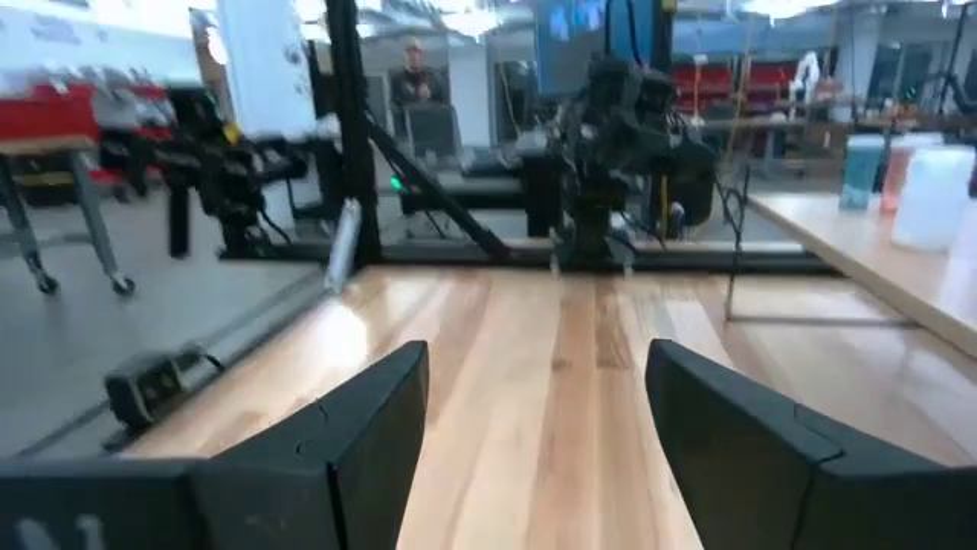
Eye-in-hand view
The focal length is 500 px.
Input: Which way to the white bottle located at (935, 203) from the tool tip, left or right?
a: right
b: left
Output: a
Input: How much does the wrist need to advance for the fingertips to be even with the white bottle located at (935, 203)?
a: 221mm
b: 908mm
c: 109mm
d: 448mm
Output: a
